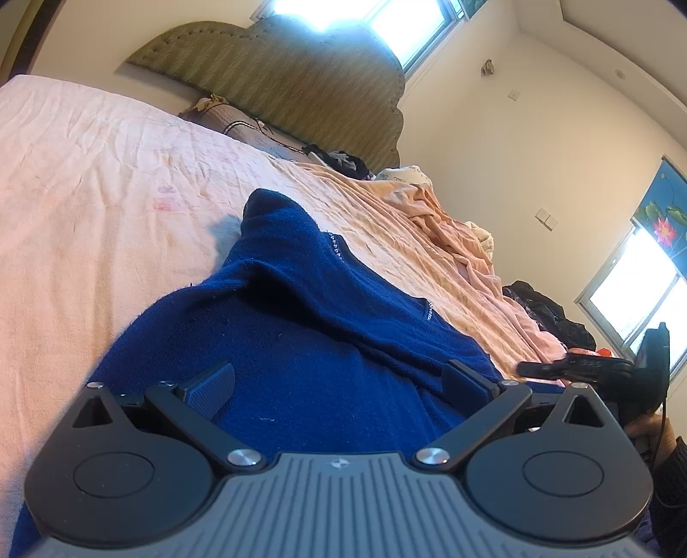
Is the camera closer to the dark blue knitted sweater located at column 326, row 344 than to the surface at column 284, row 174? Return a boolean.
True

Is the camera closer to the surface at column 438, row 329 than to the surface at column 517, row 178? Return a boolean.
True

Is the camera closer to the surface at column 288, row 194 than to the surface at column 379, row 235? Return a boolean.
True

